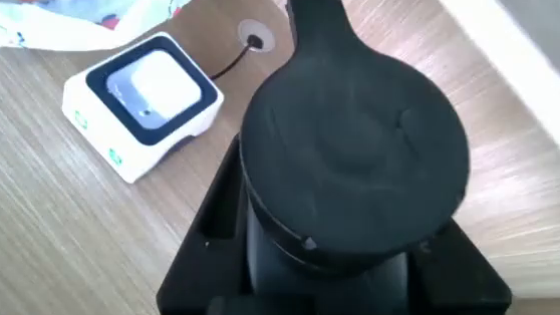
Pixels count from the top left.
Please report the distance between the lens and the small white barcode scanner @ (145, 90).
Approximately 284 millimetres
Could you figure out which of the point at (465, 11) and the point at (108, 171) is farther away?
The point at (108, 171)
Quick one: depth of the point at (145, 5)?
Approximately 272 millimetres
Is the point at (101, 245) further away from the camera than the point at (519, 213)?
No
